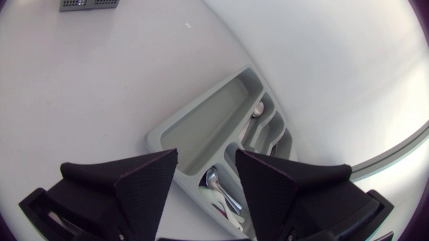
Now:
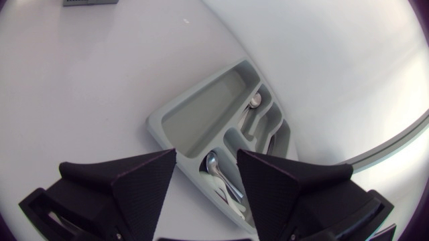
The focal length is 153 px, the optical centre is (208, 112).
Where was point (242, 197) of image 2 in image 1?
[241, 208]
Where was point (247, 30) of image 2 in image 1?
[251, 35]
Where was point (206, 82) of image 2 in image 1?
[207, 94]
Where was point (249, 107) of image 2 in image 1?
[251, 116]
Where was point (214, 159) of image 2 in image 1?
[214, 174]
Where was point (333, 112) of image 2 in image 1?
[335, 120]
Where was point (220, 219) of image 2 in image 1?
[218, 230]
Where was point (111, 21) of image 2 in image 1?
[110, 27]
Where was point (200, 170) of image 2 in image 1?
[200, 185]
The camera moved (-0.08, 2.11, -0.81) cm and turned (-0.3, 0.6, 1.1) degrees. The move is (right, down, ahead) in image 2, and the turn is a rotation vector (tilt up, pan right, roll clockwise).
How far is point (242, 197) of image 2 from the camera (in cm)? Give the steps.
In image 1: (241, 208)
Lens distortion: too large to triangulate
Depth by eye ≈ 26.1 cm
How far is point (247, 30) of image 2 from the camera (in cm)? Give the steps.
In image 1: (251, 35)
Lens distortion: too large to triangulate
Depth by eye ≈ 57.9 cm
